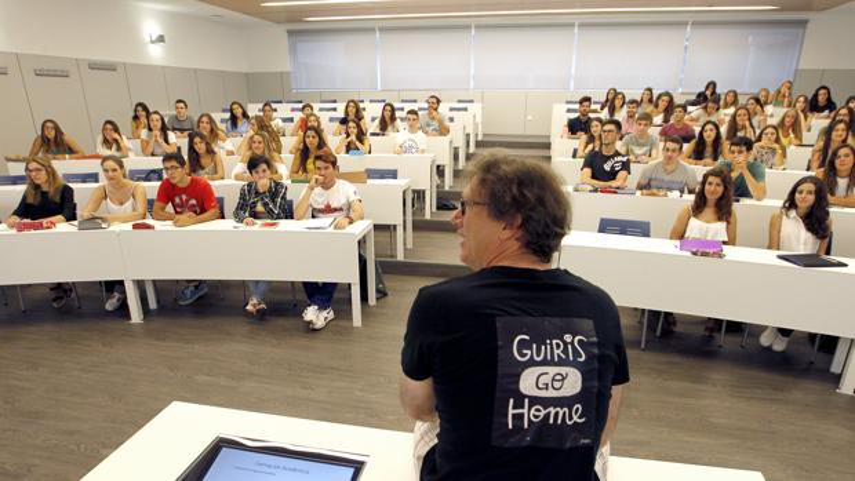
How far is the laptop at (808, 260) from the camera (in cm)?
259.8
